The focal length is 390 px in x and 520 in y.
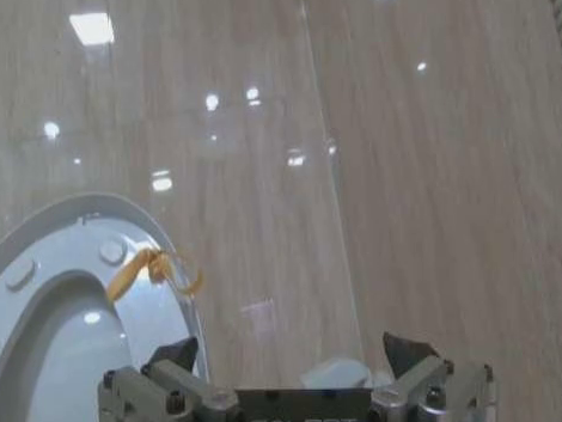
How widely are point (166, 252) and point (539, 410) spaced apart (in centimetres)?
43.4

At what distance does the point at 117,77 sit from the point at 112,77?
0.035 ft

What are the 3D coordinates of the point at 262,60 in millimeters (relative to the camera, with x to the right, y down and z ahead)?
(-46, -269, 935)

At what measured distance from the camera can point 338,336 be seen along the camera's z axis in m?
0.807

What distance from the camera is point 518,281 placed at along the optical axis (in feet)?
1.052

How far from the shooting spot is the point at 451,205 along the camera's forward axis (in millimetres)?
412

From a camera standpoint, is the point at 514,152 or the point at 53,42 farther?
the point at 53,42

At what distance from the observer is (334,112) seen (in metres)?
0.815

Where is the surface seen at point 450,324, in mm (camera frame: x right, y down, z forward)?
(190, 96, 435)

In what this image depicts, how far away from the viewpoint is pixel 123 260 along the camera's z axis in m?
0.538

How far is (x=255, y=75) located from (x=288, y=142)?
148 mm

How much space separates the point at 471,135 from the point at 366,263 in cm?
37.0

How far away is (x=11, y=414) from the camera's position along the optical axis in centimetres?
50.1

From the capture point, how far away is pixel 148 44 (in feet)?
3.009

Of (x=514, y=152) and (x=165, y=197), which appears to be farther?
(x=165, y=197)

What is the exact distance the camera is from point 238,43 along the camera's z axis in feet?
3.079

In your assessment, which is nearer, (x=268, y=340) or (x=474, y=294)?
(x=474, y=294)
